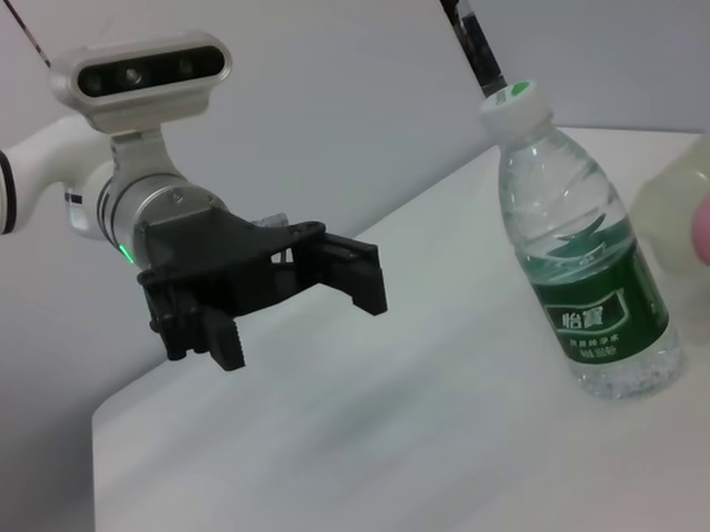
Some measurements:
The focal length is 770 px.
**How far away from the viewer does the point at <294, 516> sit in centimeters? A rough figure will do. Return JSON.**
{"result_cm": 49}

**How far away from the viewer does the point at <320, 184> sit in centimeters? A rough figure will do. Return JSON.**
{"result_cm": 90}

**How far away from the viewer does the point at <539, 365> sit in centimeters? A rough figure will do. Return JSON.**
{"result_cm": 51}

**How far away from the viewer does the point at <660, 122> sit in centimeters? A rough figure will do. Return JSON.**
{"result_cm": 73}

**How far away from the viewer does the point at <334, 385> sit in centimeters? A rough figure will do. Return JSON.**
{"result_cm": 62}

